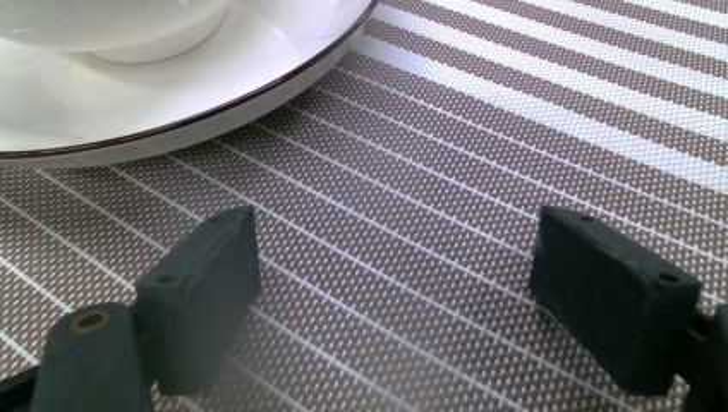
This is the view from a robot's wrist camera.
> What's the depth to the spot at x=500, y=224?
A: 0.112 m
B: 0.239 m
C: 0.052 m
D: 0.025 m
A: 0.112 m
> Looking at this photo, what's the depth of the spot at x=279, y=272?
A: 0.150 m
B: 0.105 m
B: 0.105 m
> Work out how far the spot at x=515, y=84 is from the spot at x=500, y=224.
A: 0.011 m
B: 0.061 m
C: 0.019 m
D: 0.034 m
B: 0.061 m
> What is the distance between the camera and the spot at x=121, y=67?
A: 0.066 m
B: 0.136 m
C: 0.032 m
D: 0.282 m
B: 0.136 m
> The spot at x=121, y=67 to the spot at x=279, y=272, how far?
A: 0.058 m
B: 0.100 m
B: 0.100 m
> Could you estimate how far the spot at x=40, y=321 is from the camera?
A: 0.054 m
B: 0.098 m
C: 0.176 m
D: 0.315 m
B: 0.098 m
> How far off is the spot at x=40, y=321 from the spot at x=291, y=55?
A: 0.112 m
B: 0.059 m
A: 0.112 m
> what is distance of the spot at x=515, y=84 to the camera
A: 0.246 m
B: 0.141 m
C: 0.430 m
B: 0.141 m
